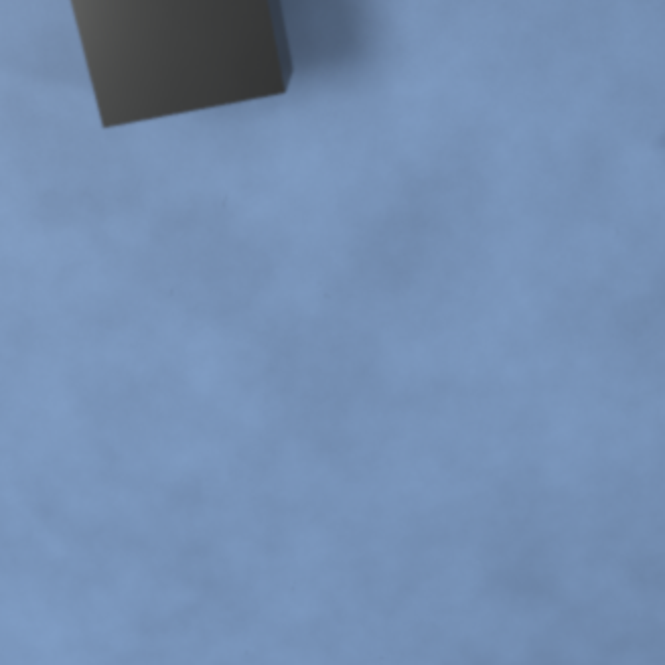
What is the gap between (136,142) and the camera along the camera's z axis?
38.0 cm

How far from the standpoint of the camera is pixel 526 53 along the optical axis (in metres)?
0.37

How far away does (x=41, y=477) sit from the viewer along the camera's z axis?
0.43 metres

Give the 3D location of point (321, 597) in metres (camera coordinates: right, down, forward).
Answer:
(-0.005, 0.109, 0.443)

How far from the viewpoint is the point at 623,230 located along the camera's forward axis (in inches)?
15.34

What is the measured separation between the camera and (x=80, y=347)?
40.6 cm

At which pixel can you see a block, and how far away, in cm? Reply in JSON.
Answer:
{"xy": [177, 7], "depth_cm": 31.1}

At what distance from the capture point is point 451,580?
440 mm

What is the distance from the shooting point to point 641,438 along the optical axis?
41.7cm

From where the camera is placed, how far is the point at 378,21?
1.200 ft
